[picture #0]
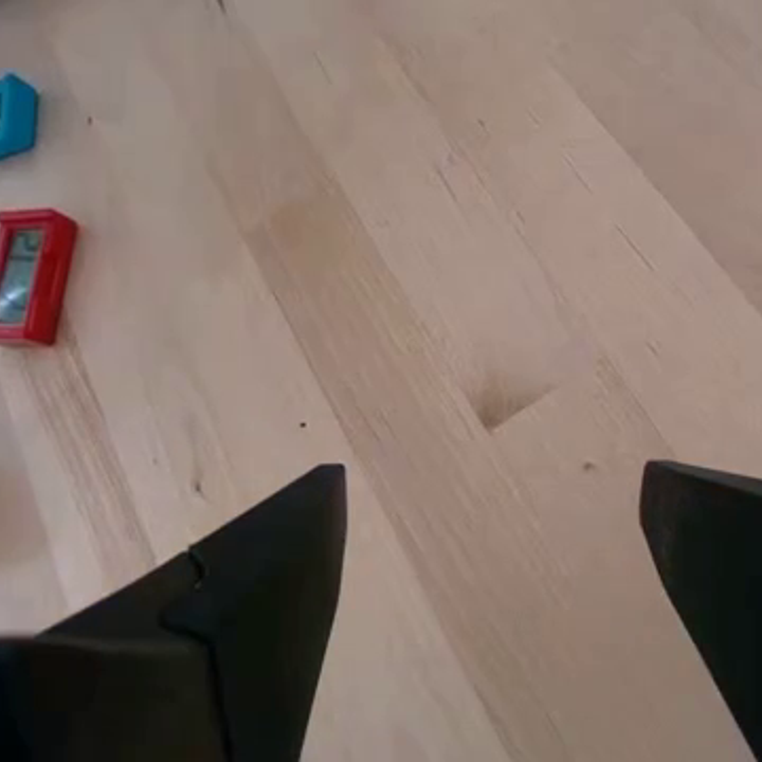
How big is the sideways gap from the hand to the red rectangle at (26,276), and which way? Left 8.0in
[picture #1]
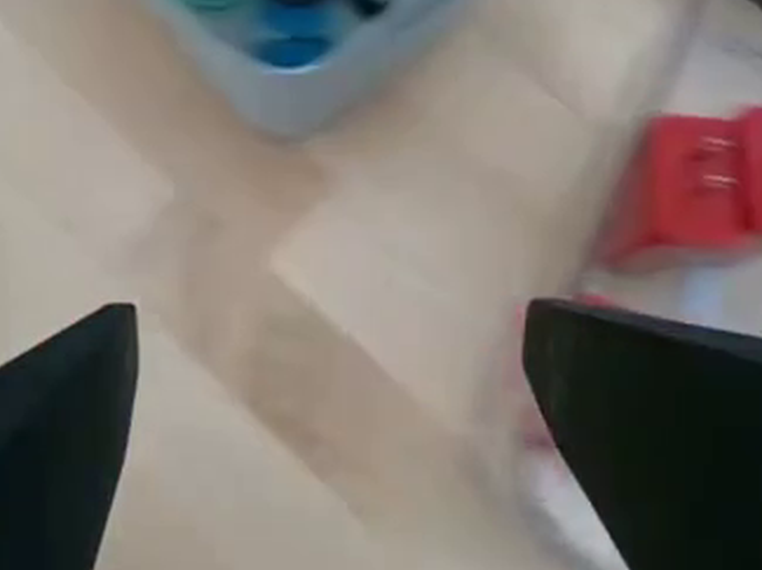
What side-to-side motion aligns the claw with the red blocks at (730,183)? Right 5.7in
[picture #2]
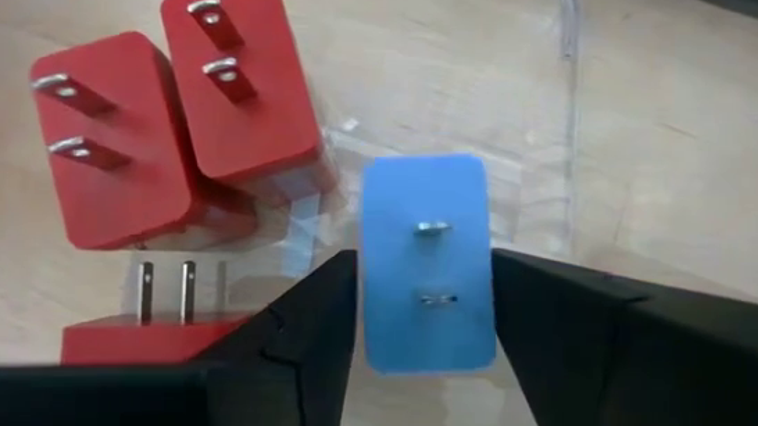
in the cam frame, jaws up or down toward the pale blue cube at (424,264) Up
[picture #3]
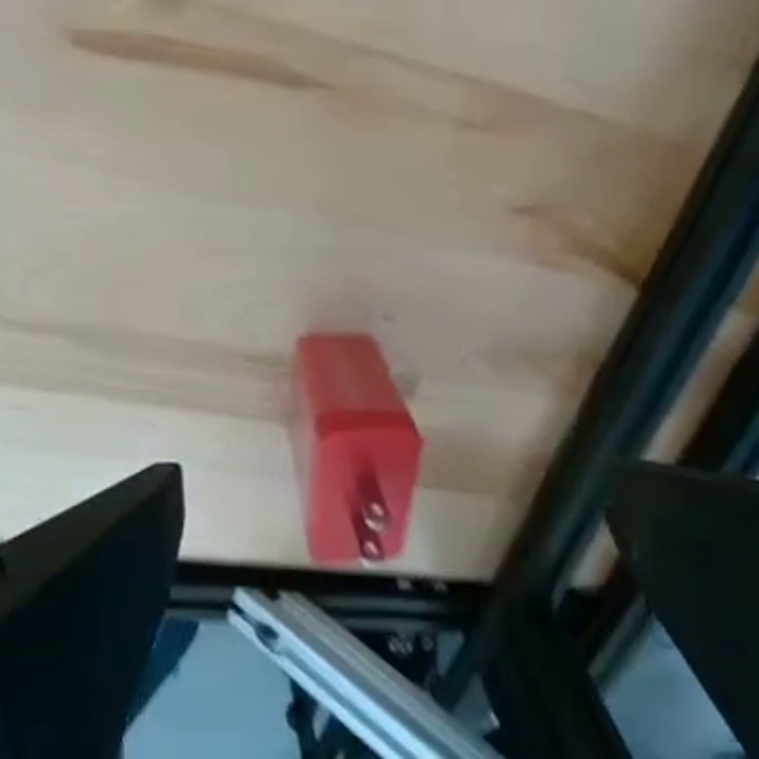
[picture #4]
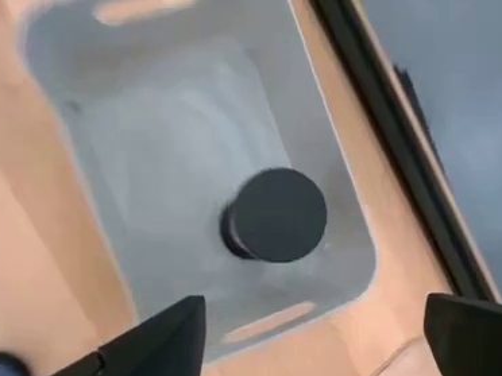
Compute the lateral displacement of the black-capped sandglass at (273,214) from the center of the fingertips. Left 0.6in
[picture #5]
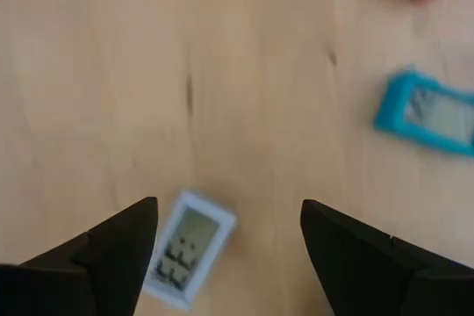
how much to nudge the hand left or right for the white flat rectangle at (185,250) Left 0.8in
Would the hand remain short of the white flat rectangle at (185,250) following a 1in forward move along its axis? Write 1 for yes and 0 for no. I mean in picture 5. 1
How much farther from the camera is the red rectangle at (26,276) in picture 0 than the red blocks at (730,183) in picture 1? 2.2in
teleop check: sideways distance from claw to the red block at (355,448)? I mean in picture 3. Left 0.3in
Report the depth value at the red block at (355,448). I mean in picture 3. 7.1in
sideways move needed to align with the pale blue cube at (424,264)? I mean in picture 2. Left 0.1in
